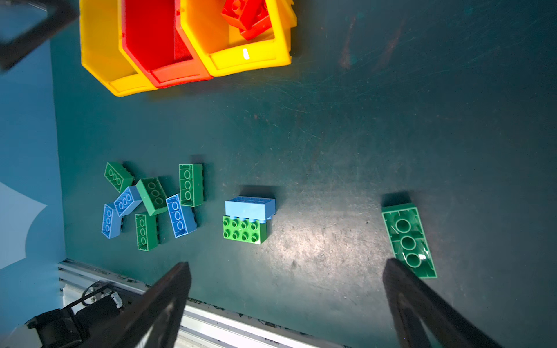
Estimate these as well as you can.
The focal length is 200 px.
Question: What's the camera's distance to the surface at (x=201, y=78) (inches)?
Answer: Estimated at 11.0 inches.

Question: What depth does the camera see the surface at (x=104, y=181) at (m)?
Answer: It's about 0.452 metres away.

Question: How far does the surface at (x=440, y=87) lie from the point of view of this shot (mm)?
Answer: I'd estimate 194 millimetres.

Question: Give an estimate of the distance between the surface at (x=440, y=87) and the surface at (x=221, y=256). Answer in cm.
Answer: The distance is about 35.3 centimetres.

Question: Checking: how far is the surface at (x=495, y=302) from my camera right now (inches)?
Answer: Looks like 7.2 inches.

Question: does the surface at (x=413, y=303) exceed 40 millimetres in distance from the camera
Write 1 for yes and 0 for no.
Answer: 1

